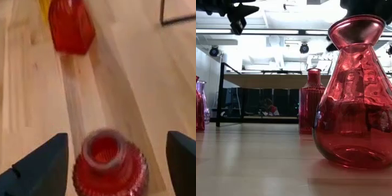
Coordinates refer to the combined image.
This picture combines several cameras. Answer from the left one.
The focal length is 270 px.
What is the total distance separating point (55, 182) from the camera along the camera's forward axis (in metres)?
0.081

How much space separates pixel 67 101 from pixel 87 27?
0.113 metres

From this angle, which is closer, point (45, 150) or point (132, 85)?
point (45, 150)

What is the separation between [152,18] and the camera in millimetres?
440

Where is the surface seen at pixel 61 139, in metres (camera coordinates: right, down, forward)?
(-0.013, 0.015, 0.098)

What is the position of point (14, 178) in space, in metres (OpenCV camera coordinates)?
(-0.021, 0.020, 0.068)

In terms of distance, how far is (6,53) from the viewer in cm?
43.6

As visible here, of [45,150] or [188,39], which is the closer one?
[45,150]

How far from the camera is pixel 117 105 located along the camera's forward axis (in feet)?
1.139

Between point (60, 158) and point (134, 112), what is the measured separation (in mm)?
258

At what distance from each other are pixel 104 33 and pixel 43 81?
127 mm

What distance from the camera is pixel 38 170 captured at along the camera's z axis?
0.237 feet

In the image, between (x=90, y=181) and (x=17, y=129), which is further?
(x=17, y=129)

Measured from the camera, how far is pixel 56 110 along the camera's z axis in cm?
35.5

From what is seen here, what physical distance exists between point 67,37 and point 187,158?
1.063 ft

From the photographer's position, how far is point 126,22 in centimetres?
44.3

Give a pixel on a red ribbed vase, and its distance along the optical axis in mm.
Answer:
(108, 173), 178 mm

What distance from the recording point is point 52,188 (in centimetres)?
7.8
